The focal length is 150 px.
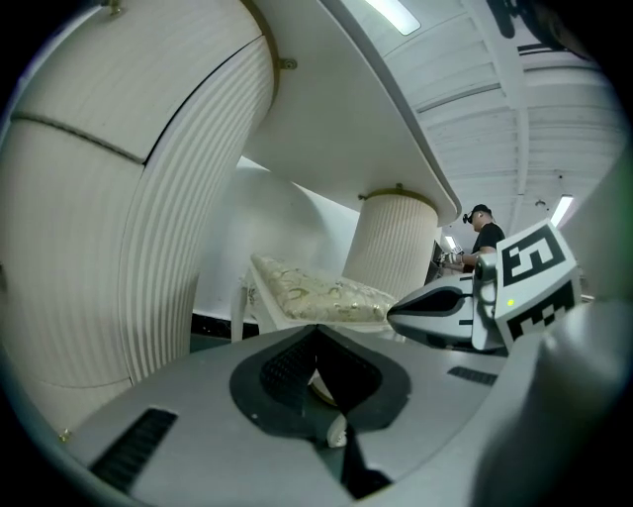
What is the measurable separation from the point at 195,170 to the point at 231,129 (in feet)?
0.258

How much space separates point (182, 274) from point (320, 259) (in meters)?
0.624

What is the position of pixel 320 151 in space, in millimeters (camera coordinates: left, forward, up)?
(-20, 366, 274)

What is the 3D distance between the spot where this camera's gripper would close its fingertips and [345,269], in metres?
0.405

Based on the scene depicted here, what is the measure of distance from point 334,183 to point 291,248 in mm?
328

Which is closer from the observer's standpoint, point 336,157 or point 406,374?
point 406,374

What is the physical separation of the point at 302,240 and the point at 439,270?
167.5 centimetres

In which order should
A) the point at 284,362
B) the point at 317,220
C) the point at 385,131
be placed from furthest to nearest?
the point at 317,220
the point at 385,131
the point at 284,362

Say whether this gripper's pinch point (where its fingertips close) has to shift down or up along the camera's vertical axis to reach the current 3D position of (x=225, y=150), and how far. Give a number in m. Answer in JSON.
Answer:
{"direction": "up", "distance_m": 0.191}

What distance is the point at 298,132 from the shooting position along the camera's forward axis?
314mm

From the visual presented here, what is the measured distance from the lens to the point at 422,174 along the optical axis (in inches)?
11.88

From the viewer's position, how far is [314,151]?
0.374 m

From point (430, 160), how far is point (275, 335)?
434mm

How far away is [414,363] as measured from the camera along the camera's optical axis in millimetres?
50

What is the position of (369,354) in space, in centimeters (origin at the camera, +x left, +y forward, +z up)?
(-2.8, 6.3, -5.2)

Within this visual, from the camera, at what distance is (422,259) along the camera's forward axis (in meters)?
0.395

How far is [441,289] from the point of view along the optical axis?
14.4 cm

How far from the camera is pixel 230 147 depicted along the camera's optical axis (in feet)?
0.569

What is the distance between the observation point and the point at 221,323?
0.523 meters

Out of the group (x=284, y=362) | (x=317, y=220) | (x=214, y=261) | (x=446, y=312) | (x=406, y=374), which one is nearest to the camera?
(x=406, y=374)

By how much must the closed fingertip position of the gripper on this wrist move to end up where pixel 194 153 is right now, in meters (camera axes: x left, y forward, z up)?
(0.134, 0.007, 0.157)

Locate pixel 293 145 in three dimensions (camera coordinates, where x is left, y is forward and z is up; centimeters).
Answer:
(5.8, 37.1, 30.0)

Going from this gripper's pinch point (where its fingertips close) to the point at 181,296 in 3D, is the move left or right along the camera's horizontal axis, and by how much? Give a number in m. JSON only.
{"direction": "left", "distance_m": 0.203}

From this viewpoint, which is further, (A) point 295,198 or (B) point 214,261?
(A) point 295,198

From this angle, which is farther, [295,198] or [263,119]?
[295,198]

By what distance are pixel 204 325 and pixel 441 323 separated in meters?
0.716

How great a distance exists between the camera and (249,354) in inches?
2.52
